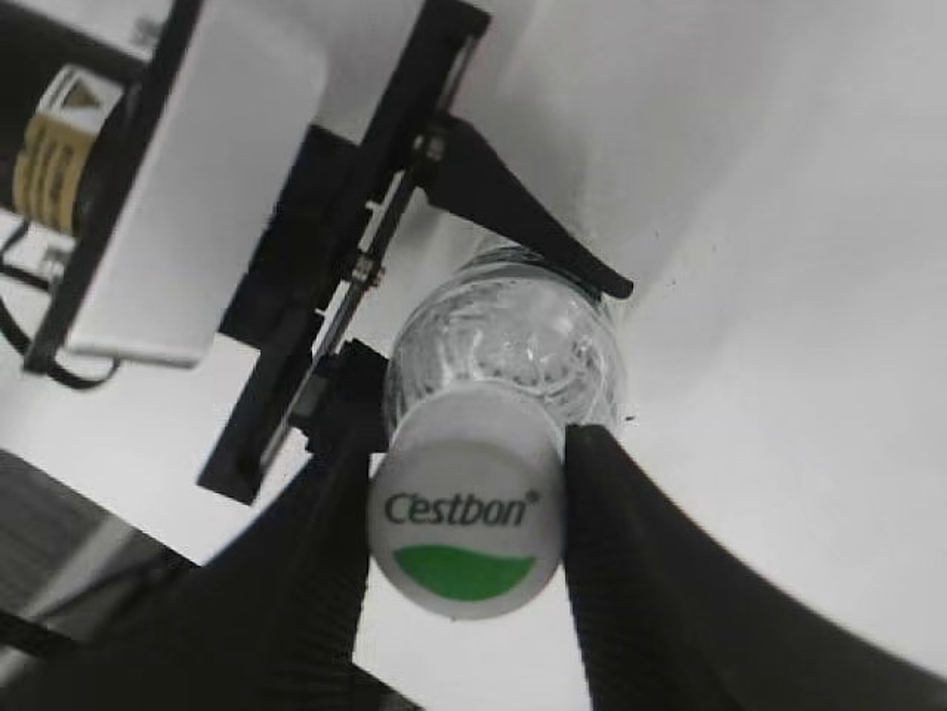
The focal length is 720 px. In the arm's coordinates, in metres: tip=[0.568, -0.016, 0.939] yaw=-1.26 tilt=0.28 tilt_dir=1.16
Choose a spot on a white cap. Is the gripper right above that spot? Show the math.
White cap: pixel (466, 520)
Where the gripper would land: (470, 480)
Gap right in the picture ≈ 0.003 m
Gap up in the picture ≈ 0.004 m
Picture right, in the arm's axes = (cos(yaw), sin(yaw)) = (cos(-1.26), sin(-1.26)) = (0.306, -0.952)
Picture up, in the arm's axes = (-sin(yaw), cos(yaw)) = (0.952, 0.306)
Move = gap right × picture right + gap up × picture up = 0.003 × (0.306, -0.952) + 0.004 × (0.952, 0.306) = (0.005, -0.002) m
New position = tip + move = (0.568, -0.016) + (0.005, -0.002) = (0.573, -0.018) m
Length of the move = √(0.005² + (-0.002)²) = 0.005 m
Lined up (within 0.02 m)? 0.005 < 0.02, so yes
